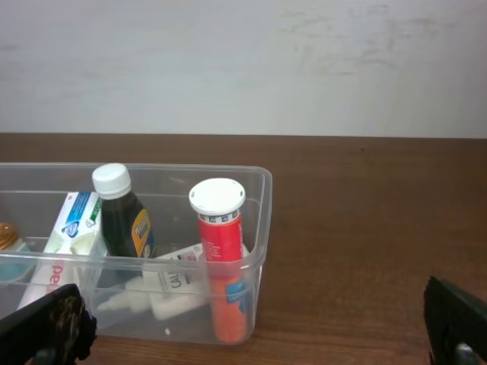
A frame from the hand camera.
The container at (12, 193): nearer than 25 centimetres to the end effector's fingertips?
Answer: No
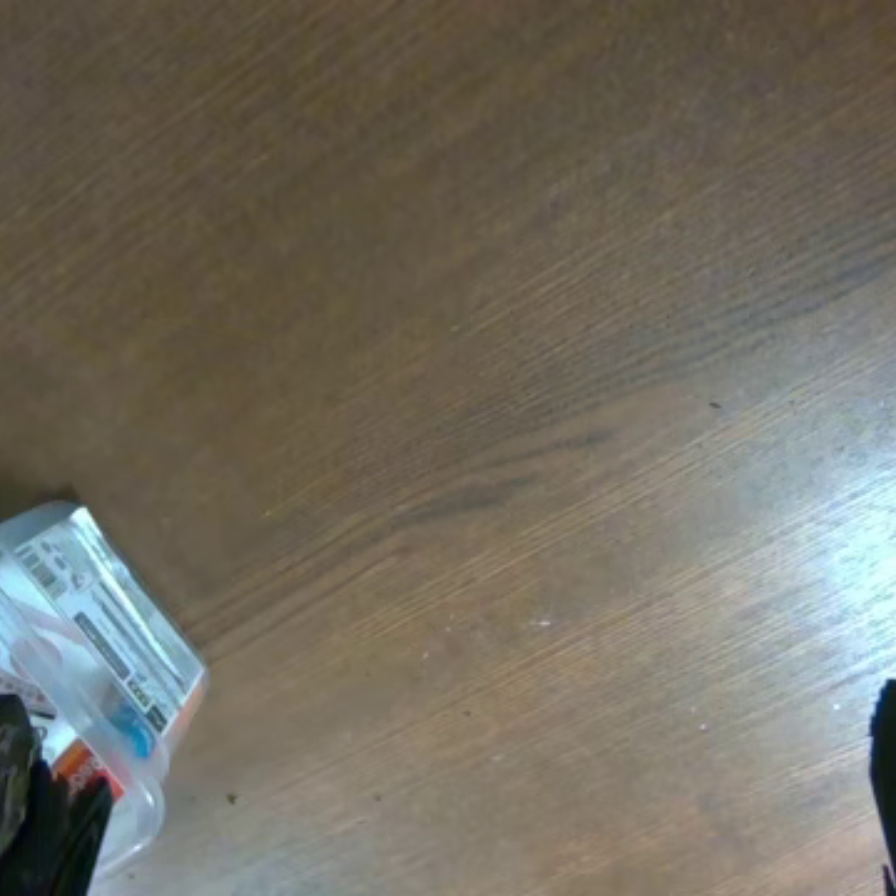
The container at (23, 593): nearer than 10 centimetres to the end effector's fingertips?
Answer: No
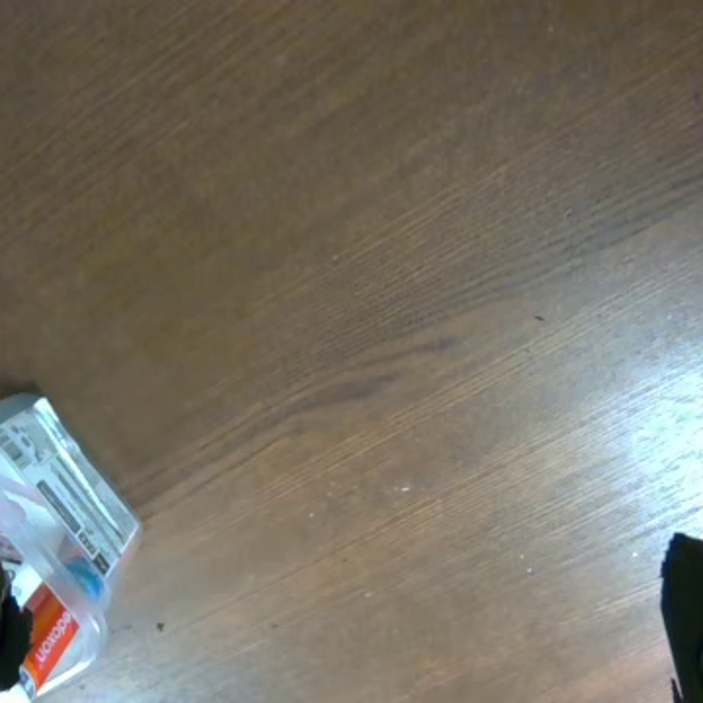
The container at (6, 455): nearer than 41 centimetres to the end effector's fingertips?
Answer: Yes
